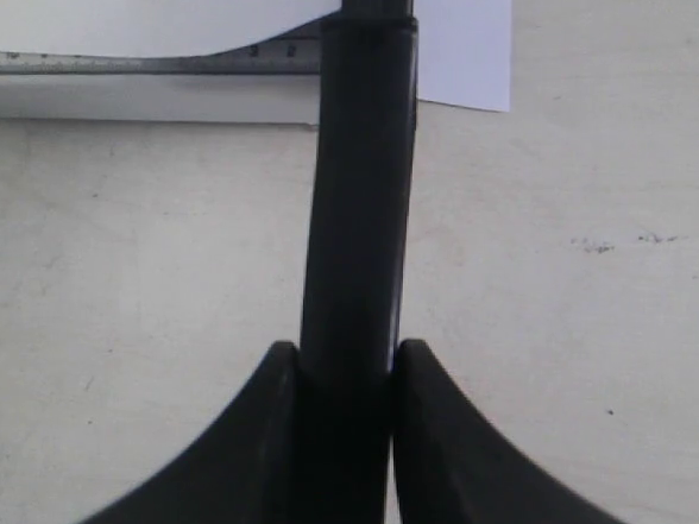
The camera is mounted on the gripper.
Tell me how far into the scene point (137, 447) sits, measured from the camera. No need to be exact.
18 cm
How far from the camera would you say point (440, 32) is? No need to be exact.
18 cm
Work out how far point (144, 278) is from the camera's viewpoint. No need to be exact.
19 cm
how far between point (440, 32) and point (137, 447)
No need to be exact.
16 cm
